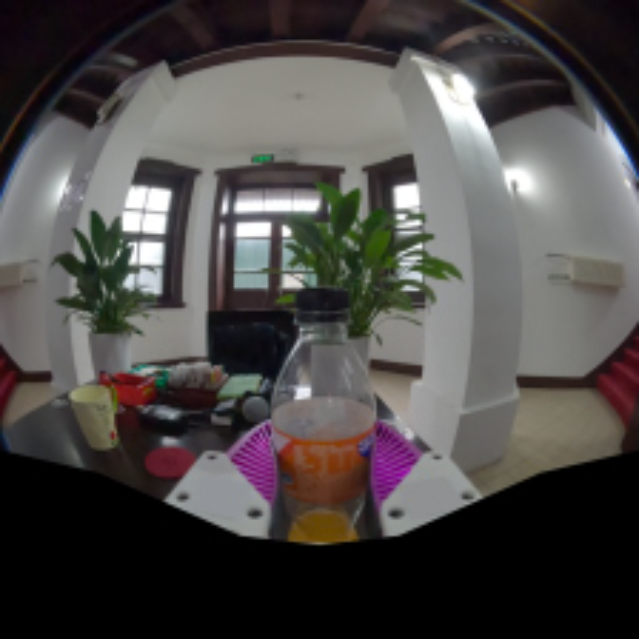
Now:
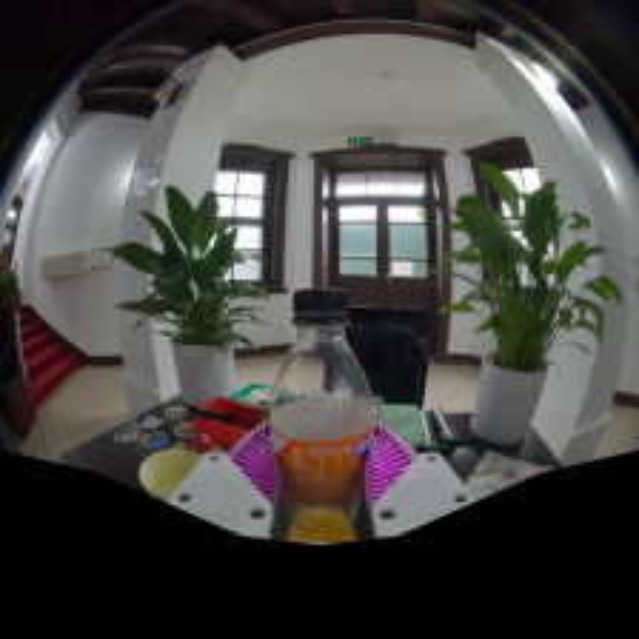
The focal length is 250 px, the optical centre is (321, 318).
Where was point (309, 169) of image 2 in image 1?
[212, 186]
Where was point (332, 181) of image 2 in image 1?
[232, 197]
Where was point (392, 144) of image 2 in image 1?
[293, 161]
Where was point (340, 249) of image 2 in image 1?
[235, 264]
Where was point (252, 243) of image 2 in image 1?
[155, 259]
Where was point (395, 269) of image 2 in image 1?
[286, 282]
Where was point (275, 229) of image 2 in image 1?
[176, 244]
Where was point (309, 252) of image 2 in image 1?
[206, 267]
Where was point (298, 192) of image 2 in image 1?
[199, 208]
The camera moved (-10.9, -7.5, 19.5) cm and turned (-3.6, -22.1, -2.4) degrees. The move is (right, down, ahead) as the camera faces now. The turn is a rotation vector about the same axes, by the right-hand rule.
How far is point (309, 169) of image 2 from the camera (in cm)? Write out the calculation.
In image 1: (212, 186)
Lens distortion: too large to triangulate
Depth ≈ 312.9 cm
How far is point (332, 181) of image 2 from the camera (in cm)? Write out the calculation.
In image 1: (232, 197)
Lens distortion: too large to triangulate
Depth ≈ 338.6 cm
